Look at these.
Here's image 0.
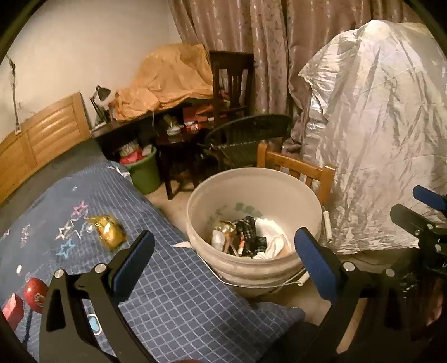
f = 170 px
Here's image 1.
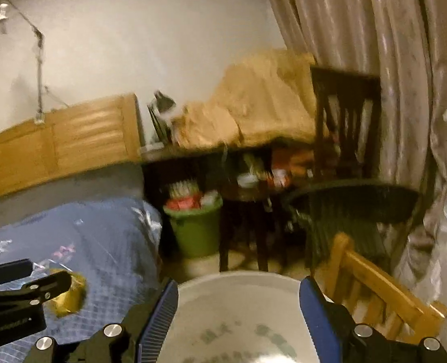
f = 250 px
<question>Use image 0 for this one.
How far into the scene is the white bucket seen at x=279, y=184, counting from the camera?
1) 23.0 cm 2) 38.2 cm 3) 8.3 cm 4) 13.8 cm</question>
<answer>2</answer>
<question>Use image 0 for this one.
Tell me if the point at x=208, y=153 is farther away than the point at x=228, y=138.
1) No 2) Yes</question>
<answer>2</answer>
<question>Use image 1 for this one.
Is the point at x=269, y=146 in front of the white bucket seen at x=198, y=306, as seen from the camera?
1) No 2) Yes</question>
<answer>1</answer>
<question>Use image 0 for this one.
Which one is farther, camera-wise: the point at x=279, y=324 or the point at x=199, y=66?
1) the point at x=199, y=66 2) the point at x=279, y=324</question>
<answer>1</answer>
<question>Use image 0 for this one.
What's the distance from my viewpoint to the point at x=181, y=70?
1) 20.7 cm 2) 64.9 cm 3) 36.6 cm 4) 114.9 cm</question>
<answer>4</answer>
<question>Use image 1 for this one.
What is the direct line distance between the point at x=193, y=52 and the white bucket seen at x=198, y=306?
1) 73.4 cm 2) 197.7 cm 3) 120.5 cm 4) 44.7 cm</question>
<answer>2</answer>
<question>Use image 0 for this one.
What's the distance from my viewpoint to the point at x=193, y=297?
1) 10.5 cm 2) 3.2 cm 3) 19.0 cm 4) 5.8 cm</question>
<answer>3</answer>
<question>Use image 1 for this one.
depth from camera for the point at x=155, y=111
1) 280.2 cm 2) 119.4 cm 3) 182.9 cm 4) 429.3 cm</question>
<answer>3</answer>
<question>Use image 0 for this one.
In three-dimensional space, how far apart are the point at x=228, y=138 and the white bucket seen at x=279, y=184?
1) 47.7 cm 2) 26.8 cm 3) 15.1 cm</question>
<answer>1</answer>
